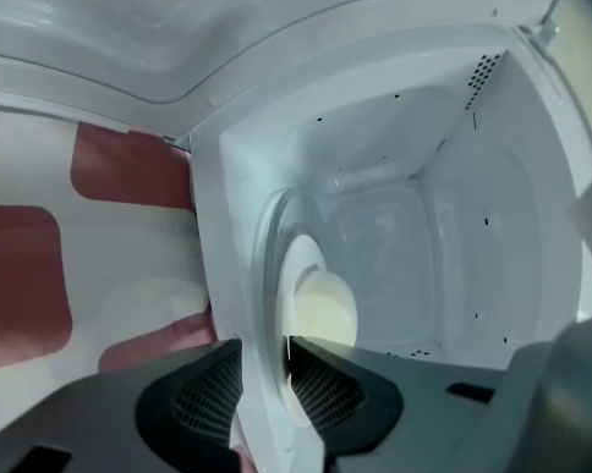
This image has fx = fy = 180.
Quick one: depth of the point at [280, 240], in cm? 13.3
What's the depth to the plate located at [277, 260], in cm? 12.1
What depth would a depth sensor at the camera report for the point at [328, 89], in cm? 8.3
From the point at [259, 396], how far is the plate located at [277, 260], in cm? 8.8
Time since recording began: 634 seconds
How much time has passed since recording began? 634 seconds
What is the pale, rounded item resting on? A white plate
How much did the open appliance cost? The photo can't show what the appliance cost.
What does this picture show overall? A gripper reaches towards an open white microwave with a pale rounded item on a white plate inside, beside a red and white patterned surface.
